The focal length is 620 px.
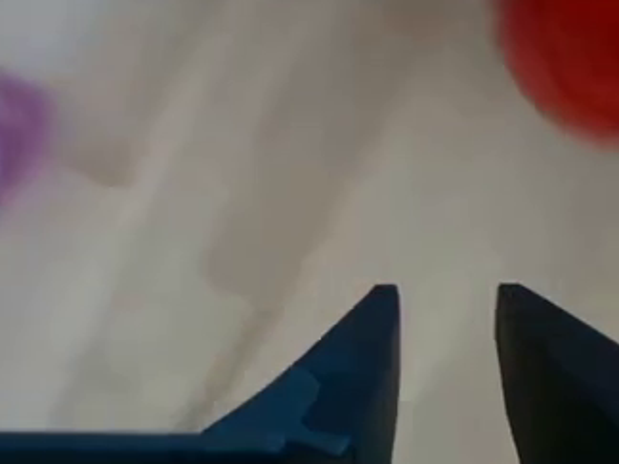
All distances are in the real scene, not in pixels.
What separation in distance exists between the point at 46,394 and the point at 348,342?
28.2 cm

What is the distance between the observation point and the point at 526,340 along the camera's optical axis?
83 mm

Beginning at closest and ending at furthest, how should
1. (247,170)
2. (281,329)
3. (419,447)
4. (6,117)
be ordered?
(6,117) → (247,170) → (281,329) → (419,447)

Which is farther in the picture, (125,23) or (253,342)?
(253,342)

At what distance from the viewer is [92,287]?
1.006 feet

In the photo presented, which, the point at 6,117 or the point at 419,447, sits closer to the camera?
the point at 6,117

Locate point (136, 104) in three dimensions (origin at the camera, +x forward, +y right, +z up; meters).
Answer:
(0.281, -0.075, 0.057)

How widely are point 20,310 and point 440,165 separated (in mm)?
211

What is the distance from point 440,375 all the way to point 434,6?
0.658 ft

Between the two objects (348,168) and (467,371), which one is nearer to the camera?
(348,168)

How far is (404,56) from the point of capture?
287 mm

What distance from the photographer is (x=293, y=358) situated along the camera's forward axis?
0.334m

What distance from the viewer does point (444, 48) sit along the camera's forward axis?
28.8cm

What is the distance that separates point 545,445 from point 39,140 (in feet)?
0.848

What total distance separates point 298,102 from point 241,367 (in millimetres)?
141

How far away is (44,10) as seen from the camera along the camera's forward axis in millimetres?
264

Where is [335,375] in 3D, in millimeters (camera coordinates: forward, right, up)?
(72, 3, -16)

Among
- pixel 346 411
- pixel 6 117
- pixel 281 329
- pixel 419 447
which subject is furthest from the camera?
pixel 419 447

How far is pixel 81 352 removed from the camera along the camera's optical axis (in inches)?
12.49

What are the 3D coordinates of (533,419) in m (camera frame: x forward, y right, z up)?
(0.083, 0.031, -0.026)

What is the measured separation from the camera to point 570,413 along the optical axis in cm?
7.0

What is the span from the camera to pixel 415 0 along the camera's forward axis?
0.279 m

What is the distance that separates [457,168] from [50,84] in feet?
0.626
